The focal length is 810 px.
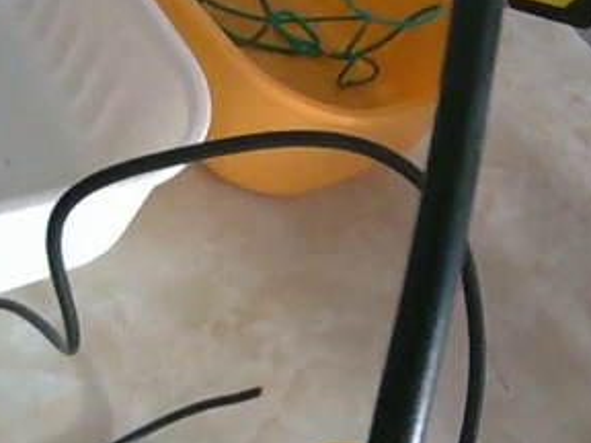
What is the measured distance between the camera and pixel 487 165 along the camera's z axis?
44.3 centimetres

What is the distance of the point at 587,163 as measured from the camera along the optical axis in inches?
19.57

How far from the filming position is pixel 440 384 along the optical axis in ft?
1.068

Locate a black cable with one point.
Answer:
[434,230]

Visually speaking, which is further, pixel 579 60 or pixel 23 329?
pixel 579 60

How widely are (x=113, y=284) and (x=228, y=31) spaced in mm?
166

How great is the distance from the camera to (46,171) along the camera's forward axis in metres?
0.303

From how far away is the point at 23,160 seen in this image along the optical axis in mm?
301

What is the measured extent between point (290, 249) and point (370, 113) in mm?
68

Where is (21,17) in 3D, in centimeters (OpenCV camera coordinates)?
(-11.2, -8.4, 33.8)

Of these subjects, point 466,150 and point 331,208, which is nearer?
point 466,150

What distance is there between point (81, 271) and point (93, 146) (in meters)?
0.054

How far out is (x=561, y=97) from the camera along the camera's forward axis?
0.538m

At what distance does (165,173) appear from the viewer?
0.805 ft

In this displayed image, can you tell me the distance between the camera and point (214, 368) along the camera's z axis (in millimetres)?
285

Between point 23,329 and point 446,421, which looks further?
point 446,421

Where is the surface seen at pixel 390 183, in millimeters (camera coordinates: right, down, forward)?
(47, -19, 394)

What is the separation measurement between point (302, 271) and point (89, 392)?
0.342ft
